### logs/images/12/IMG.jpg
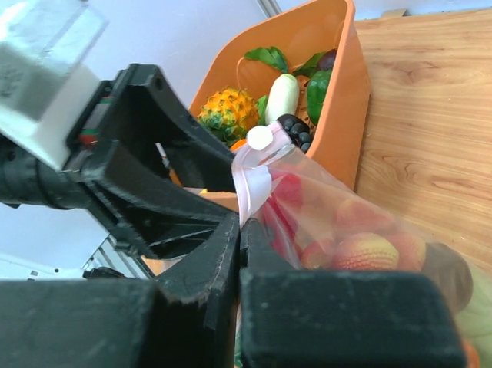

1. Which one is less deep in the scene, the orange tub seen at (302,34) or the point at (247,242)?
point at (247,242)
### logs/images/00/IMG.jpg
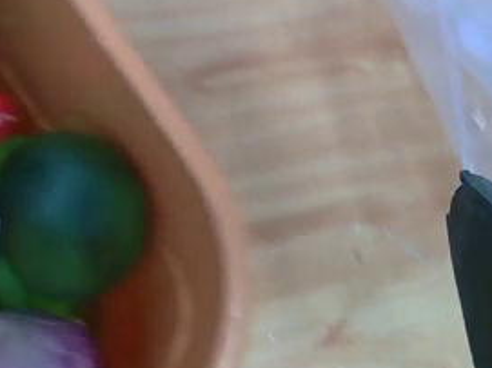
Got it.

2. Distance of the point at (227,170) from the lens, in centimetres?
44.5
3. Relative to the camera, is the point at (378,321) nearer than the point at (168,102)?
nope
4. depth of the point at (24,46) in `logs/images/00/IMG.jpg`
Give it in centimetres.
31.9
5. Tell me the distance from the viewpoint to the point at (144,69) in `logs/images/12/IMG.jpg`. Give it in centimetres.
18.9
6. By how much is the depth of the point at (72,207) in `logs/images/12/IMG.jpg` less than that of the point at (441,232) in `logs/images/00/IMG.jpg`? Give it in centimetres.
27.3
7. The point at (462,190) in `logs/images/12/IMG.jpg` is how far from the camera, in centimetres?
40.4
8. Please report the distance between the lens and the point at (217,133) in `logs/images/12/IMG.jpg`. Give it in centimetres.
52.4
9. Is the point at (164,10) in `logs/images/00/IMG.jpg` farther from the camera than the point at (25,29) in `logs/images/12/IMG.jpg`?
yep
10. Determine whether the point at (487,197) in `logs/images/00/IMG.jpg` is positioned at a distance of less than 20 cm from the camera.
yep
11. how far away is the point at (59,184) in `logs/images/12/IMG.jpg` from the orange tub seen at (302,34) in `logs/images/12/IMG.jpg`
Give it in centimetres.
52.8
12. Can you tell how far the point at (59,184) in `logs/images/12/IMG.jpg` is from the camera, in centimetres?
19.3
